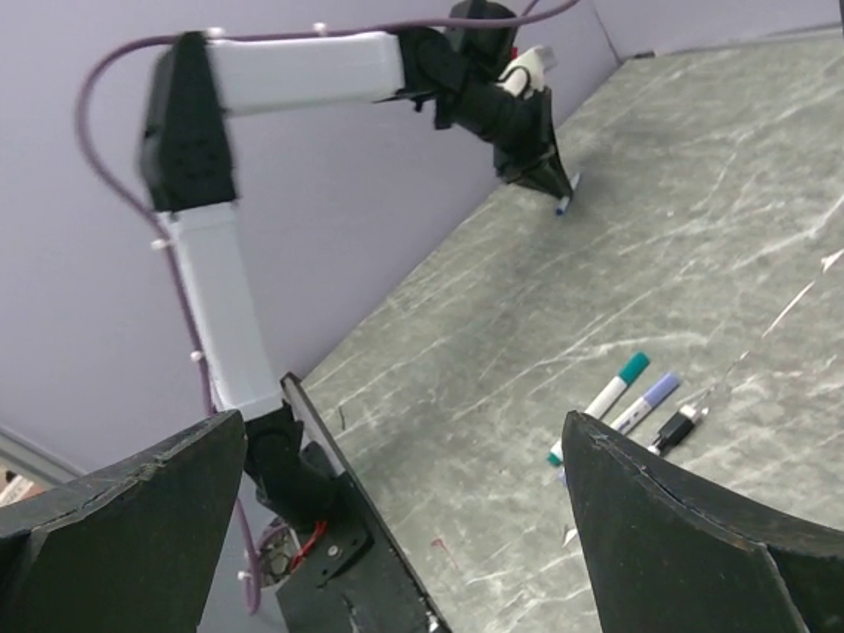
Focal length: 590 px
<question>How far are the gripper fingertips from the small blue pen cap at [639, 363] in centimetres? No need to be exact.</question>
<answer>about 40 centimeters</answer>
